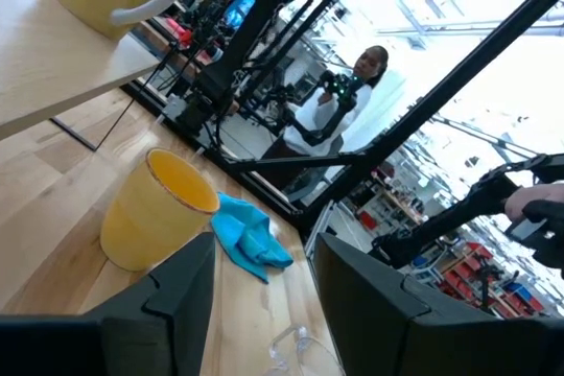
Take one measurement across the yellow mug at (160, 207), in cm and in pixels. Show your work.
Real size ~ 12.3 cm
Edge pixels: (115, 262), (194, 167)
Size in pixels = sqrt((194 - 115)**2 + (262 - 167)**2) = 124 px
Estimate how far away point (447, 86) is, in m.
0.694
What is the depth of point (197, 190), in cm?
35.3
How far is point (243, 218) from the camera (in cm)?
56.2
